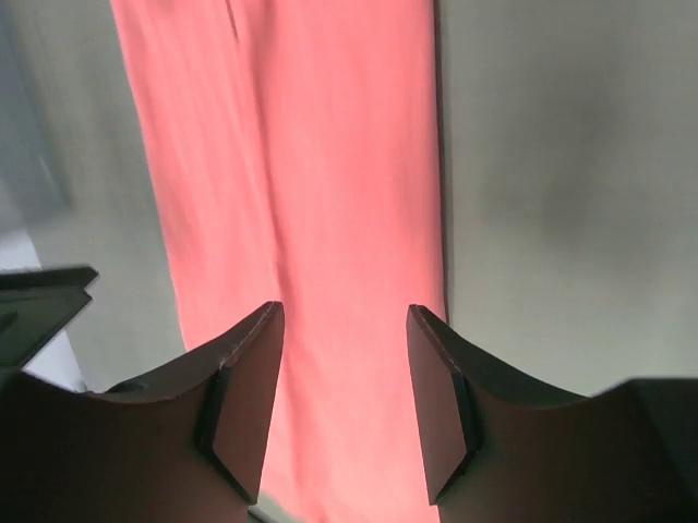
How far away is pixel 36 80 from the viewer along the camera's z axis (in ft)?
1.372

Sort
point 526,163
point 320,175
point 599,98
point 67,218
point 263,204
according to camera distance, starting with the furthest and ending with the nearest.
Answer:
point 67,218
point 263,204
point 320,175
point 526,163
point 599,98

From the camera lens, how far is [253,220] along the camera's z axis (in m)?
0.269

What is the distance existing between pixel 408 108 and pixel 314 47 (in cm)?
5.7

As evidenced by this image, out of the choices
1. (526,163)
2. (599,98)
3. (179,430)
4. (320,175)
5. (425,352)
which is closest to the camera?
(179,430)

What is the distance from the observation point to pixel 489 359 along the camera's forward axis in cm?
9.4

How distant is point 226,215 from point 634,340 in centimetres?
23.5

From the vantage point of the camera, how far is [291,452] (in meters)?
0.344

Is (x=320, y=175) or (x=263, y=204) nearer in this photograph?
(x=320, y=175)

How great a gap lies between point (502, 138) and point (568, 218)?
39mm

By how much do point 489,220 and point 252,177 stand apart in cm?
14.5

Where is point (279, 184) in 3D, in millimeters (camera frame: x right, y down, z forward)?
(-40, -44, 244)

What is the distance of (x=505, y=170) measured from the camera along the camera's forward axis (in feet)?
0.552

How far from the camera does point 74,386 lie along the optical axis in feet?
2.452

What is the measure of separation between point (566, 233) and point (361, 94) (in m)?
0.106

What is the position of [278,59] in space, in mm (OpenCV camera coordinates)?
(-36, -102, 214)

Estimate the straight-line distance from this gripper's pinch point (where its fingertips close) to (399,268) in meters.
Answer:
0.072

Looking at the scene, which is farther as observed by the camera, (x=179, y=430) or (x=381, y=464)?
(x=381, y=464)

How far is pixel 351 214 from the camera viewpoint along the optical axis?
22.0 cm

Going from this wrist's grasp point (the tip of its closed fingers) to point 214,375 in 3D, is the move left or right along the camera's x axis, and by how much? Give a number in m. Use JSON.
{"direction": "left", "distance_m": 0.024}

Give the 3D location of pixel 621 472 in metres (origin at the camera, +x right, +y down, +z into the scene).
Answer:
(0.024, 0.019, 0.038)

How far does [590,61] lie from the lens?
139mm

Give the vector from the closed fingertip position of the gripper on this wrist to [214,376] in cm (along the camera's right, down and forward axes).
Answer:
(-2.3, 0.4, -6.8)

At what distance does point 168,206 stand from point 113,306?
0.232 m

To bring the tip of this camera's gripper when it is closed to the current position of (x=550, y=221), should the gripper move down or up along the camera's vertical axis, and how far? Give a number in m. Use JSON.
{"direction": "up", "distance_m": 0.033}

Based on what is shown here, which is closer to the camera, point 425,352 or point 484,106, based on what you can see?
point 425,352

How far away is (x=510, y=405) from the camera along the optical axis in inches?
2.21
